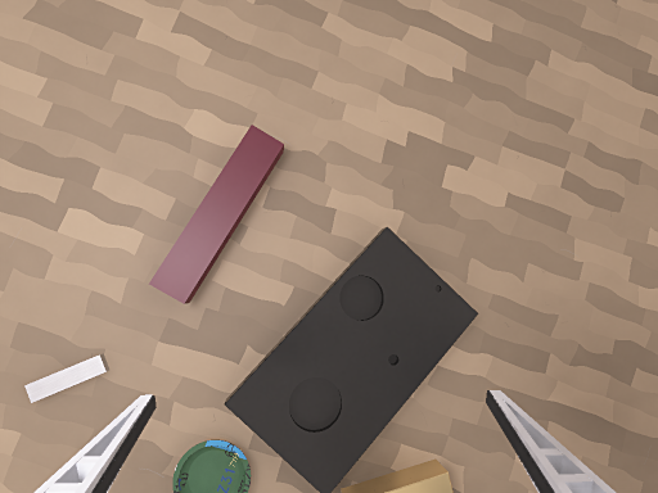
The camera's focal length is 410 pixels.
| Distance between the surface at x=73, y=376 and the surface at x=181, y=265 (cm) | 13.1cm |
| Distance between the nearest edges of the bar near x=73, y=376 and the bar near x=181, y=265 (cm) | 7.4cm |
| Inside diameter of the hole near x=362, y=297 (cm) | 4.2cm |
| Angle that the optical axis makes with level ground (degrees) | 80 degrees |
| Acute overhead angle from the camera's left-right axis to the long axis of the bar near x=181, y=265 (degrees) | 60 degrees |
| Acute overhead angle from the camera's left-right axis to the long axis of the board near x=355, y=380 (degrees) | 47 degrees |
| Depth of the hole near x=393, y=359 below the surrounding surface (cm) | 0.6cm |
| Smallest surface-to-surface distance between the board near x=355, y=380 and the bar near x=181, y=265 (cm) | 8.4cm |
